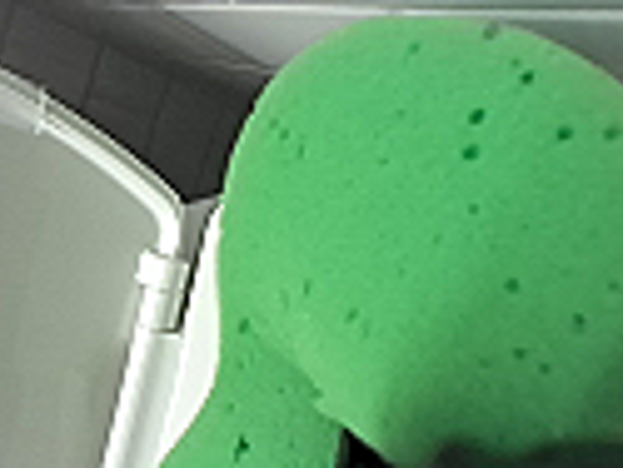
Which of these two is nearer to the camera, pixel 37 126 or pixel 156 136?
pixel 37 126

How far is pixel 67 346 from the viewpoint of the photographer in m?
0.245

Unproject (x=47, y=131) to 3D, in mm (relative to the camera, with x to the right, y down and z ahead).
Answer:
(-134, -52, 222)

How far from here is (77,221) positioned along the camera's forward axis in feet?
0.790

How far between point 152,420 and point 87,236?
114 millimetres

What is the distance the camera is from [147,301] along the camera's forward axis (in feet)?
0.849

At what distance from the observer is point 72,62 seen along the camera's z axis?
488 mm

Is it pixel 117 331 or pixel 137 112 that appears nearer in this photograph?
pixel 117 331

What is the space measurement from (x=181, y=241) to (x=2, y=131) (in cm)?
10.5

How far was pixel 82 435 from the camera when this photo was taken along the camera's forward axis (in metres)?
0.255

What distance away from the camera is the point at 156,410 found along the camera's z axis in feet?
0.843

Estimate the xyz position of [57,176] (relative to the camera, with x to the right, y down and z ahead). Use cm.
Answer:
(-13.4, -3.0, 23.1)

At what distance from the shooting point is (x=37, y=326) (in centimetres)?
23.5

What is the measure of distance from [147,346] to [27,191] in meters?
0.105

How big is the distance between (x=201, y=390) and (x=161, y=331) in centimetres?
4.3

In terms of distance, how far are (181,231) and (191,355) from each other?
7.5 centimetres

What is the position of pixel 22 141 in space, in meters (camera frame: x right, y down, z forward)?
(-0.145, -0.046, 0.220)

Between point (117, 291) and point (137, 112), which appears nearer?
point (117, 291)

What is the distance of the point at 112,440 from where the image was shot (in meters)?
0.258

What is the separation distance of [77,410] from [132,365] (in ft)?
0.127

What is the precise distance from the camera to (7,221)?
0.221m
